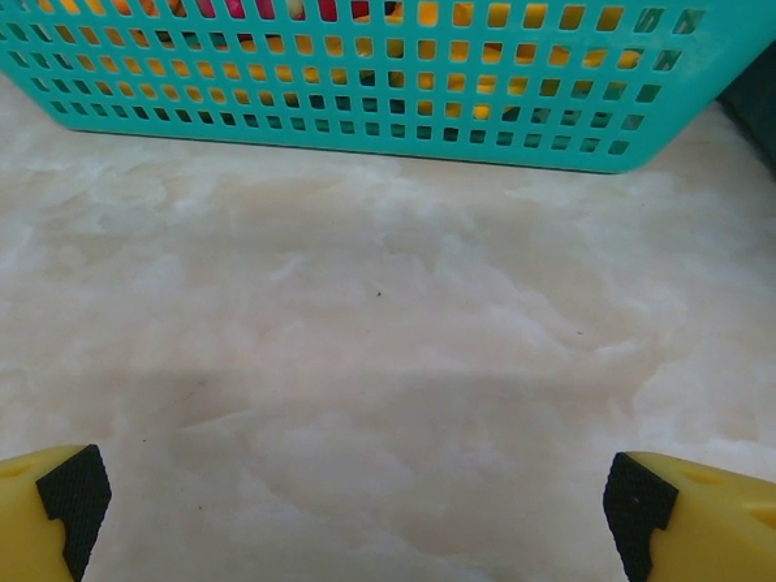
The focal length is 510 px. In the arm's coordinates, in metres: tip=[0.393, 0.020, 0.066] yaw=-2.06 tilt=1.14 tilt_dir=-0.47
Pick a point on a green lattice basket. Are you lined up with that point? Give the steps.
Green lattice basket: at (360, 89)
Where the gripper would land if lowered straight down: (360, 546)
Error right in the image ≈ 0.001 m
Error up in the image ≈ 0.149 m
Image right, in the arm's axes = (cos(yaw), sin(yaw)) = (cos(-2.06), sin(-2.06)) = (-0.470, -0.883)
Image up, in the arm's axes = (-sin(yaw), cos(yaw)) = (0.883, -0.470)
Move = error right · image right + error up · image up = 0.001 · (-0.470, -0.883) + 0.149 · (0.883, -0.470) = (0.131, -0.071) m
New position = tip + move = (0.393, 0.020) + (0.131, -0.071) = (0.524, -0.051) m
Distance to move = √(0.131² + (-0.071)²) = 0.149 m
Lined up (within 0.02 m)? 0.149 ≥ 0.02, so no
